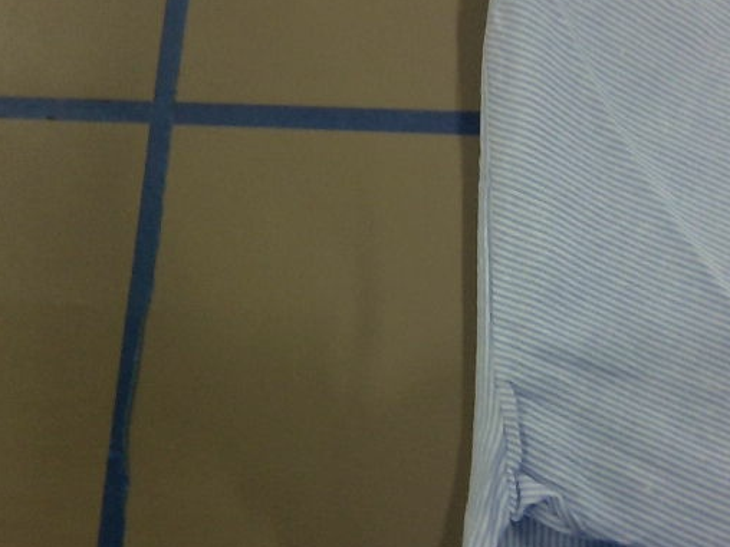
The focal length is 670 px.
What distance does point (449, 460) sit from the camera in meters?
0.239

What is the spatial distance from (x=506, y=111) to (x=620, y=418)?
0.122 metres

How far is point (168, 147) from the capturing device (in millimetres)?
270

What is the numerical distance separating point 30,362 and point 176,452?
6.8cm

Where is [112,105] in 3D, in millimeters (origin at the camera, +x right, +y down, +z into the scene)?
(-105, -70, 275)

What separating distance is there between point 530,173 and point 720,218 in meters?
0.070

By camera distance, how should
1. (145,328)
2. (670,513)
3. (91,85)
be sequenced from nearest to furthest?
(670,513), (145,328), (91,85)

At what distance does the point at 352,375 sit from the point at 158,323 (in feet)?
0.254

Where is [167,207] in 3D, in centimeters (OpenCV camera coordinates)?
(-7.9, -2.6, 26.5)

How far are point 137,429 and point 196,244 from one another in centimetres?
7.4

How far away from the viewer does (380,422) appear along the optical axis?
24.3cm

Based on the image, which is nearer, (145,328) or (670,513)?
(670,513)

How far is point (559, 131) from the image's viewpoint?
26.0 cm

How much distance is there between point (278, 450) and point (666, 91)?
201 mm

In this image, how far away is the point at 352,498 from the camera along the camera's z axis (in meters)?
0.238

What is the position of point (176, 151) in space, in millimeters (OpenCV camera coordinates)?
(-77, -50, 269)

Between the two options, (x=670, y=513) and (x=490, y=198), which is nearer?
(x=670, y=513)

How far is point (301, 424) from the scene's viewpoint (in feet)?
0.802

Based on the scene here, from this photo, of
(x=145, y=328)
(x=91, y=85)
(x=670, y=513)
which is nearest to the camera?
(x=670, y=513)

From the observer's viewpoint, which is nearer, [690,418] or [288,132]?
[690,418]

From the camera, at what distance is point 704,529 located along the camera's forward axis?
22.7cm

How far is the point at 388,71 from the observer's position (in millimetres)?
273

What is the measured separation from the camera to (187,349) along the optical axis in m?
0.252
